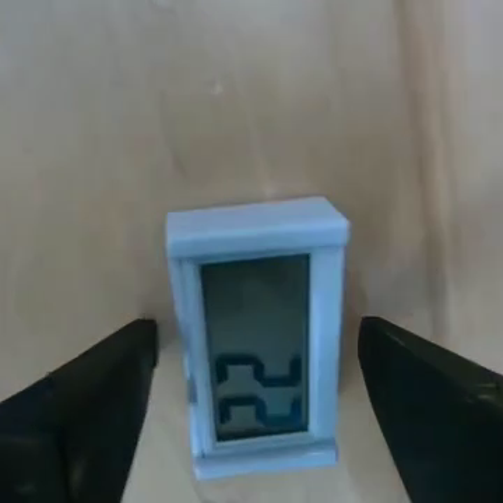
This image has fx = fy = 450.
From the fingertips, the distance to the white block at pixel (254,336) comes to 1.0 centimetres.
